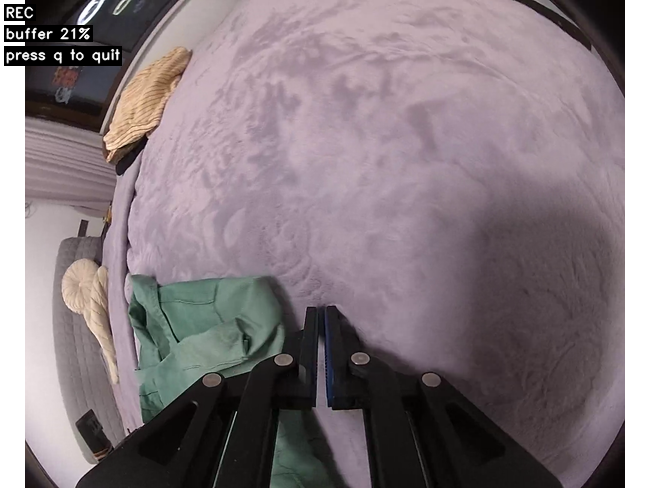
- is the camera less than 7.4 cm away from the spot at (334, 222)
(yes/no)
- No.
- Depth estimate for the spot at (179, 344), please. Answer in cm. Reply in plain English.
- Looking through the camera, the spot at (179, 344) is about 15.5 cm away.
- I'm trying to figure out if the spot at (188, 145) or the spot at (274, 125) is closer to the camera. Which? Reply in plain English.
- Of the spot at (274, 125) and the spot at (188, 145), the one nearer the lens is the spot at (274, 125).
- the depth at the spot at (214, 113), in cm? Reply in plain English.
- Seen from the camera, the spot at (214, 113) lies at a depth of 23.5 cm.
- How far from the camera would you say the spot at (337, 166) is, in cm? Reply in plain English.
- The spot at (337, 166) sits 10.9 cm from the camera.
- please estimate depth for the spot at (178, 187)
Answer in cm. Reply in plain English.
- The spot at (178, 187) has a depth from the camera of 23.9 cm.
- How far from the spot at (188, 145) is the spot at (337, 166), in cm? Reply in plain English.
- The segment joining the spot at (337, 166) and the spot at (188, 145) has a length of 27.6 cm.
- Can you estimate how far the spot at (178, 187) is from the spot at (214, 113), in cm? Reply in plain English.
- The vector from the spot at (214, 113) to the spot at (178, 187) has a length of 10.7 cm.
